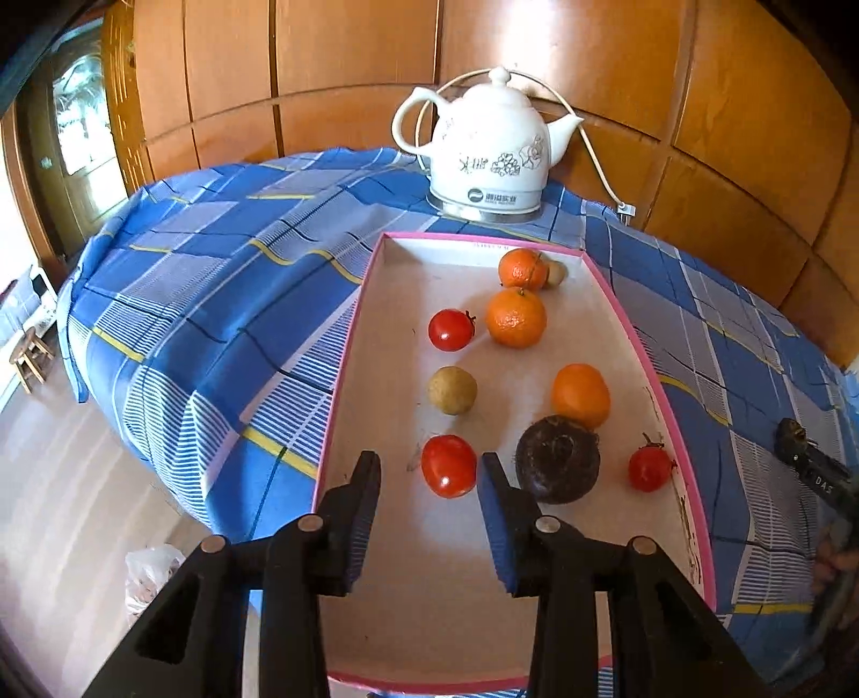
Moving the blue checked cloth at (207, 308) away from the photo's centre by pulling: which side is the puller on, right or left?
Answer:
left
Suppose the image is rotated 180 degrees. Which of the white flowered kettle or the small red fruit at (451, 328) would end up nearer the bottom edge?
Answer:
the white flowered kettle
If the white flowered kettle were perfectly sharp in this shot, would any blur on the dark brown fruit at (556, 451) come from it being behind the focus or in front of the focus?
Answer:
in front of the focus
